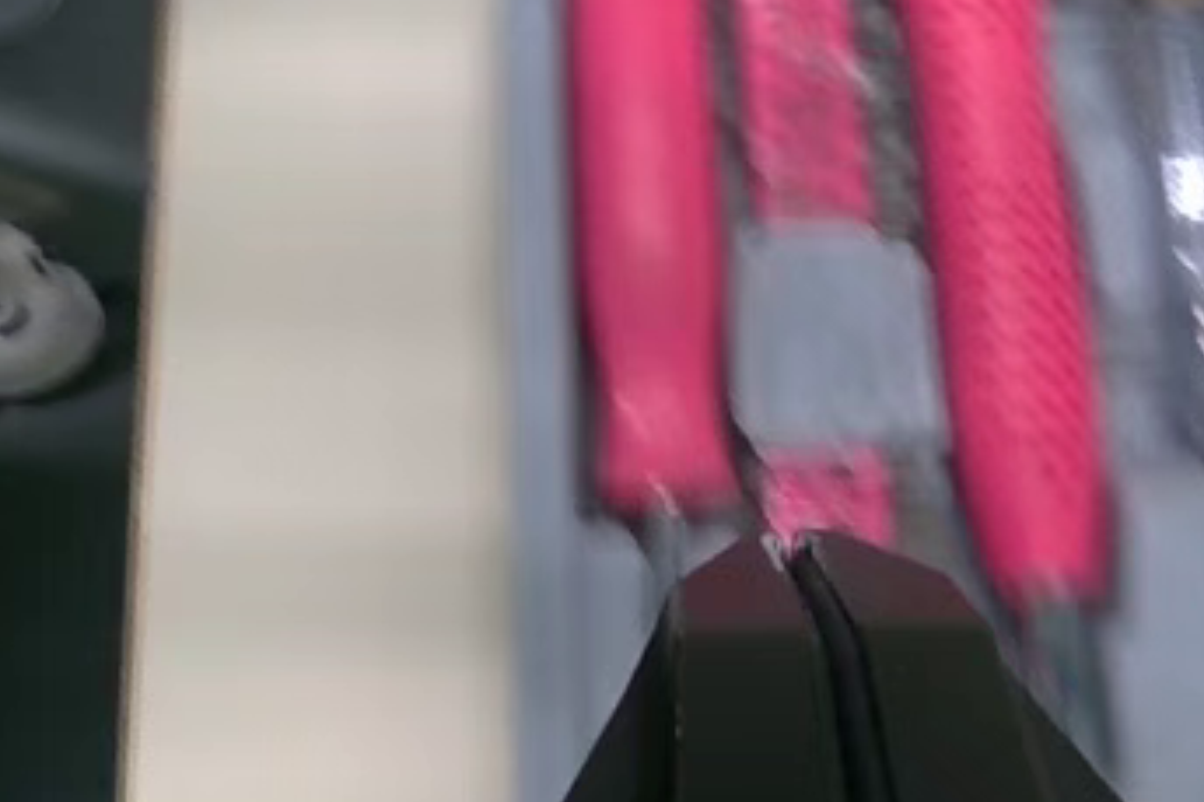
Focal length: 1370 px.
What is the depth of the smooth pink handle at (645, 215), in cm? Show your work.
Real size ≈ 2.0 cm
Edges: (574, 220), (718, 211)
Size in the image = √((718 - 574)² + (220 - 211)²) = 144 px
Depth = focal length · real size / size in the image = 1370 · 2.0 / 144 = 19.0 cm
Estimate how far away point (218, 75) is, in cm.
21.6
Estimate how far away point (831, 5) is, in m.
0.21
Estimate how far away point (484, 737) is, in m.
0.20
